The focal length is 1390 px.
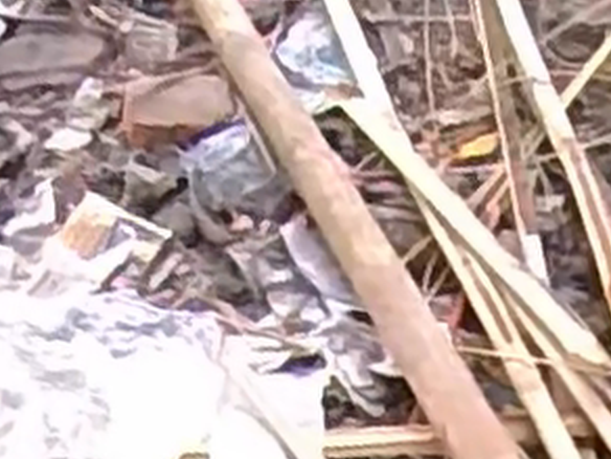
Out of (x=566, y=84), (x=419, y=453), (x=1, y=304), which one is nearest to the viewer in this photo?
(x=419, y=453)

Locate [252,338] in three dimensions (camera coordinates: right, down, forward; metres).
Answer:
(-0.040, 0.082, 1.059)

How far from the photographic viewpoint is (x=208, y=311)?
1073 mm

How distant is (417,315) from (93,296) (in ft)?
0.83

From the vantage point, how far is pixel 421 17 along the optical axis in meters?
1.31

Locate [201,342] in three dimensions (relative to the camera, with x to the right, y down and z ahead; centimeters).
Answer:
(-7.8, 8.5, 105.3)

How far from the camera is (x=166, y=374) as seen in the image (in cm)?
102.8

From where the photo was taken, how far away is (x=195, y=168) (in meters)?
1.16

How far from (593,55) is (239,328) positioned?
1.398 ft

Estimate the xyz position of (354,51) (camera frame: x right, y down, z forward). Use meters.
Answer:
(0.045, -0.163, 1.269)

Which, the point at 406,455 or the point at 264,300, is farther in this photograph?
the point at 264,300

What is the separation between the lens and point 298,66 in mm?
1255

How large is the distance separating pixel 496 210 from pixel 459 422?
0.753 feet

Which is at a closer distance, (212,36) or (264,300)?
(264,300)

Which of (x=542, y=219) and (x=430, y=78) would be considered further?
(x=430, y=78)

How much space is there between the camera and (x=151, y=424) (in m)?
0.98

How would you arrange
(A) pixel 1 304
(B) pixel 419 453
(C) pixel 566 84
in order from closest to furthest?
(B) pixel 419 453 → (A) pixel 1 304 → (C) pixel 566 84

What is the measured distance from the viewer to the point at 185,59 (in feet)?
4.10

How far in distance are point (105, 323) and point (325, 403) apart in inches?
7.02

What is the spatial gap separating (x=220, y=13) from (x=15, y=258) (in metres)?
0.31

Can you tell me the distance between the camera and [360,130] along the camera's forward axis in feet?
3.88

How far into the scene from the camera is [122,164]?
1.17 m

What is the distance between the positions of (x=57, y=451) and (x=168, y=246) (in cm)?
21.9
